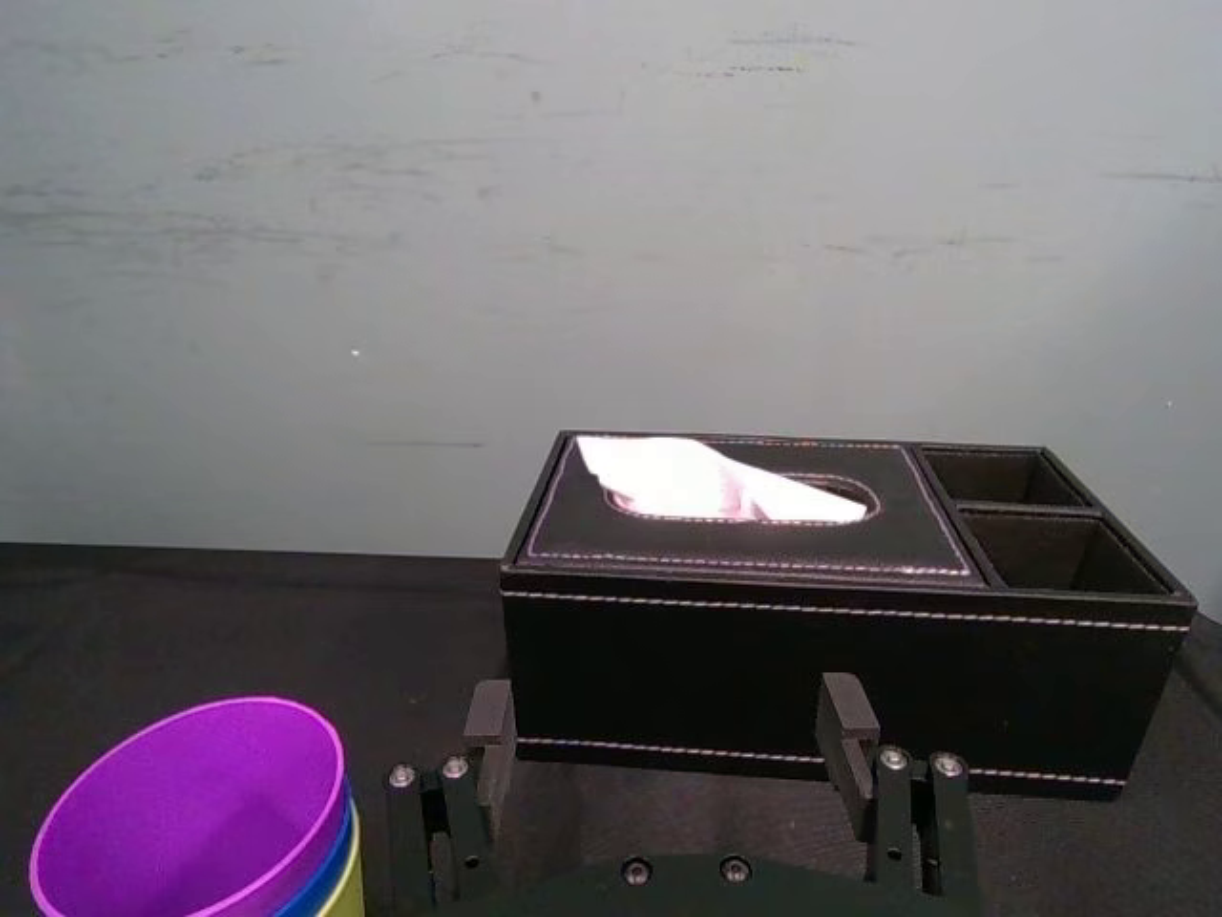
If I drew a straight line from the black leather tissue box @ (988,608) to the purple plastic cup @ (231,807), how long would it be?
about 24.3 cm
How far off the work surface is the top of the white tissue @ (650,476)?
about 11.1 cm
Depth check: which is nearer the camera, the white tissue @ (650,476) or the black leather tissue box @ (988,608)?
the black leather tissue box
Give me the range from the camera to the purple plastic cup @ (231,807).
about 20.8 cm
